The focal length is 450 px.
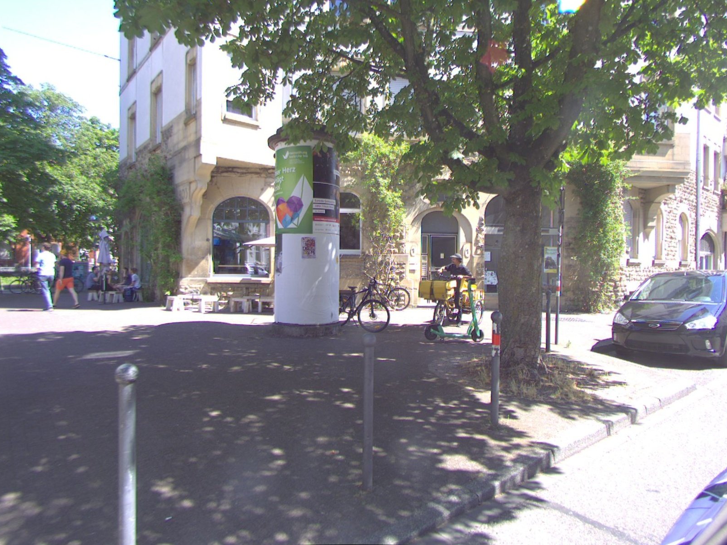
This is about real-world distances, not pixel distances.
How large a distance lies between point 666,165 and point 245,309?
1451cm

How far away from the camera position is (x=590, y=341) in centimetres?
889

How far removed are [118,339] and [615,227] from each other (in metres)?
14.0

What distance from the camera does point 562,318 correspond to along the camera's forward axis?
1250 centimetres

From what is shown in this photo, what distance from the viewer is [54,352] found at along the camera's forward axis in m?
6.65

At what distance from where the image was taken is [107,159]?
33.5m

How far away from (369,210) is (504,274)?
8.65 metres

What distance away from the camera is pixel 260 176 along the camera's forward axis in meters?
14.0

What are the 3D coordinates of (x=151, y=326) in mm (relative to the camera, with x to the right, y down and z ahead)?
(-4501, 1099, 9500)

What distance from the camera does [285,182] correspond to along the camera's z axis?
349 inches

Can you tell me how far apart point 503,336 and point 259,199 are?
9902 millimetres

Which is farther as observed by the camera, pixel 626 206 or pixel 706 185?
pixel 706 185

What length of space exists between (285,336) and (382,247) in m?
6.40

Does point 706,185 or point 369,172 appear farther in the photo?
point 706,185

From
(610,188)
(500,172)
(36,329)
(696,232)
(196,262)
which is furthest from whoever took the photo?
(696,232)

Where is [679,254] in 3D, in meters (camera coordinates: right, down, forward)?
(13.09, -0.72, 18.98)

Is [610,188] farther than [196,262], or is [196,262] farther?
[610,188]

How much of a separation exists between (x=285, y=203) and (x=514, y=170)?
4713 mm

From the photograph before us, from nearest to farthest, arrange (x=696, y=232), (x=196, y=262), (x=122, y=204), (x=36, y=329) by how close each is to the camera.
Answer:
(x=36, y=329), (x=196, y=262), (x=122, y=204), (x=696, y=232)

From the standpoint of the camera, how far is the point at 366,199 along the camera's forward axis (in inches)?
565

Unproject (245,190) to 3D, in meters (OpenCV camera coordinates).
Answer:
(-3.70, -2.47, 13.96)

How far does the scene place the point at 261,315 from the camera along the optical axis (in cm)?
1172

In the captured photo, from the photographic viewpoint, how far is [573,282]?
1509cm
